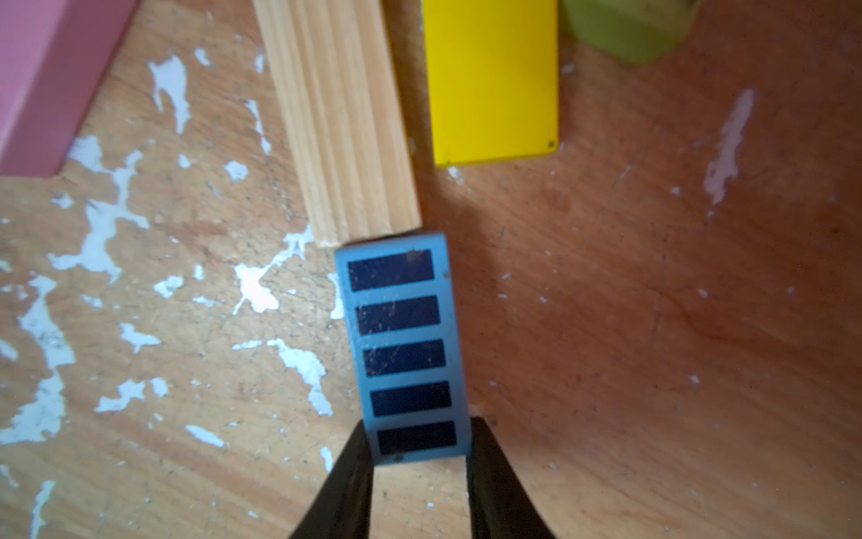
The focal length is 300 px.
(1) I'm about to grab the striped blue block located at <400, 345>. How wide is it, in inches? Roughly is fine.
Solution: ~1 in.
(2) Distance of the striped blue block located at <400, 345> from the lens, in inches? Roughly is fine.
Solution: ~3 in.
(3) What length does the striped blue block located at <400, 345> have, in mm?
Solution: ~60 mm.
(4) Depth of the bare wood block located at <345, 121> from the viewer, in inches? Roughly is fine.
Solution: ~3 in.
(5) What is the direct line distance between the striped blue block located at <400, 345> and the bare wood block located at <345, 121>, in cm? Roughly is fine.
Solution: ~6 cm.
